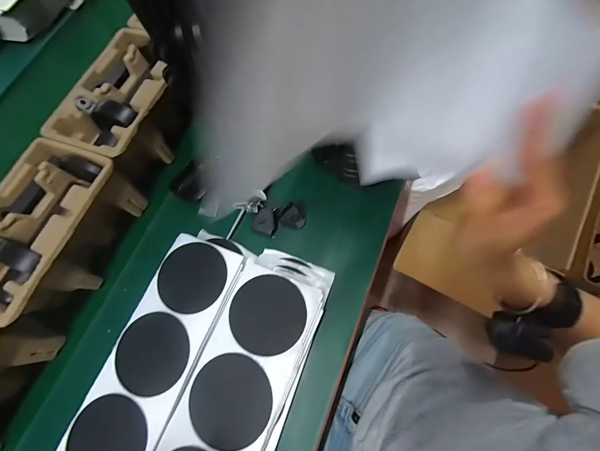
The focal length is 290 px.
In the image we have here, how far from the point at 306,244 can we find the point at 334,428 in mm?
281

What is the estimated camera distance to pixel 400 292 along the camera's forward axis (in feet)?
3.460

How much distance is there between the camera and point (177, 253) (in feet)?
1.383

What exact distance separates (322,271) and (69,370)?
381mm

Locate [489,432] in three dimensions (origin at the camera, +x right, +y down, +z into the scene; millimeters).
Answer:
(138, 150, 208)

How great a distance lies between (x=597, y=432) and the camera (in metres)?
0.161

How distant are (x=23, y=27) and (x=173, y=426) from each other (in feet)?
2.842

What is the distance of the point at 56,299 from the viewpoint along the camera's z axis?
417 millimetres

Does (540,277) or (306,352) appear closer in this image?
(540,277)

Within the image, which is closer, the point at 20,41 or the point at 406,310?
the point at 20,41

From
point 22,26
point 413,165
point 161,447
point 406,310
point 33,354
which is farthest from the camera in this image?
point 406,310

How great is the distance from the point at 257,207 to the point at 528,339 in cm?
34.9

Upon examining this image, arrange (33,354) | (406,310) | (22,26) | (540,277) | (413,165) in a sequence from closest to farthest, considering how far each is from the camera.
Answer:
(413,165) → (540,277) → (33,354) → (22,26) → (406,310)

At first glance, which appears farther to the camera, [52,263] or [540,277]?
[52,263]

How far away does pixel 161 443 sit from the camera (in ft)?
1.069

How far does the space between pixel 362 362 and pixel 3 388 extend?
497 mm

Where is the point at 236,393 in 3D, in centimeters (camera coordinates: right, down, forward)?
(-7.3, 19.2, 32.7)

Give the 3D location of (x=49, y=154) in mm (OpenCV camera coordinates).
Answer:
(-367, -104, 418)

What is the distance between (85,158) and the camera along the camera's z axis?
1.263 feet

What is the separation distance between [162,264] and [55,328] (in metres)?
0.207

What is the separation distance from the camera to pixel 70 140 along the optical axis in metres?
0.400

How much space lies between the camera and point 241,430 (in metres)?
0.313

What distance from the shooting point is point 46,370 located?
40.2cm
